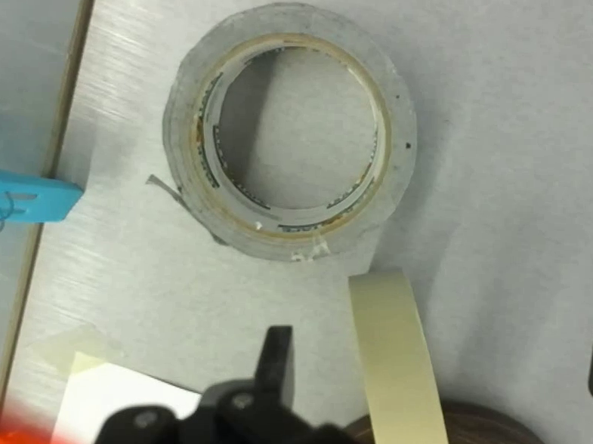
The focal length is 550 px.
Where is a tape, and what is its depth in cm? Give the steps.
Position in the image: (275, 232)
Endpoints: (170, 166), (410, 97)
Size in the image = sqrt((410 - 170)**2 + (166 - 97)**2) = 250 px
Physical size ~ 9.6 cm
Depth = focal length * physical size / size in the image = 550 * 9.6 / 250 = 21.1 cm
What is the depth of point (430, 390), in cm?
16.8
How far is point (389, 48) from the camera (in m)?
0.246
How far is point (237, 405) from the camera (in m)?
0.113
